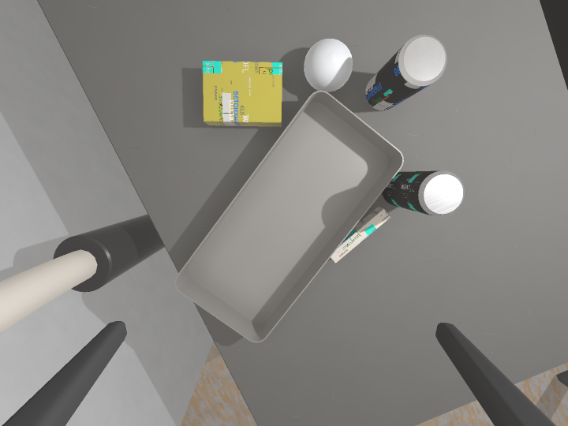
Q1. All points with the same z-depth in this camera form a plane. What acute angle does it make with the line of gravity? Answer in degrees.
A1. 83°

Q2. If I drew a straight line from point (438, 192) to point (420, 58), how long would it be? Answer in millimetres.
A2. 146 mm

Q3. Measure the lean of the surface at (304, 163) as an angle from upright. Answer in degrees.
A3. 90°

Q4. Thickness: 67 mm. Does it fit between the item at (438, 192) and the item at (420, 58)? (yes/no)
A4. yes

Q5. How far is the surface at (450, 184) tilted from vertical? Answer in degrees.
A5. 90°

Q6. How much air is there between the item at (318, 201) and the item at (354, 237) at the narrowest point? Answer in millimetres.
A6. 4 mm

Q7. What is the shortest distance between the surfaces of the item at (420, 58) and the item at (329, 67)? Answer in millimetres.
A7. 32 mm

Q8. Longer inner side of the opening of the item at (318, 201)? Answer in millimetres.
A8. 342 mm

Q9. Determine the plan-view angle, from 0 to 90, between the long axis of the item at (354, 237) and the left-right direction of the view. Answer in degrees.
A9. 41°

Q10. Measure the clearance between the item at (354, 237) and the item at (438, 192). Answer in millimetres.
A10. 14 mm

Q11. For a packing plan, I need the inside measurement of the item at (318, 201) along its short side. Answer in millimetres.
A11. 155 mm

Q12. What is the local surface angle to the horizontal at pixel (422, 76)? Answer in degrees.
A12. 0°

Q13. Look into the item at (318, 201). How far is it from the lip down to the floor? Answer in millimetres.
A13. 53 mm

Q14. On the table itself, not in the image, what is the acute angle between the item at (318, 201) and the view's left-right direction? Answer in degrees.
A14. 53°

